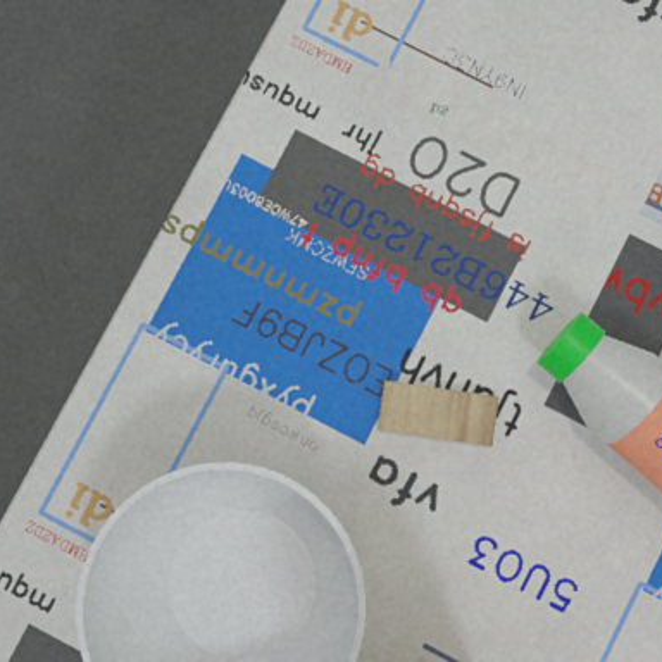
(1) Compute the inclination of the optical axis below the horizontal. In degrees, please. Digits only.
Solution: 83
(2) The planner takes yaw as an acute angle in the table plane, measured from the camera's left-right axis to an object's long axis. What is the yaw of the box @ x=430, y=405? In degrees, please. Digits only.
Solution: 9
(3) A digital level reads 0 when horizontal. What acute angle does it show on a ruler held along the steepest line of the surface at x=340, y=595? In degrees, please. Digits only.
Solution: 57
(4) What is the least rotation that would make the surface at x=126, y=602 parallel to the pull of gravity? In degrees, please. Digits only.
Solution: 32
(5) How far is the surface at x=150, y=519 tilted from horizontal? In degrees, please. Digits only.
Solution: 61
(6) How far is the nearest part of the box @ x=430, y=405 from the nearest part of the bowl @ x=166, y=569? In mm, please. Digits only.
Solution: 45
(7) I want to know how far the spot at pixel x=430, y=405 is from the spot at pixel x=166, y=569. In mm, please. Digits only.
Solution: 139
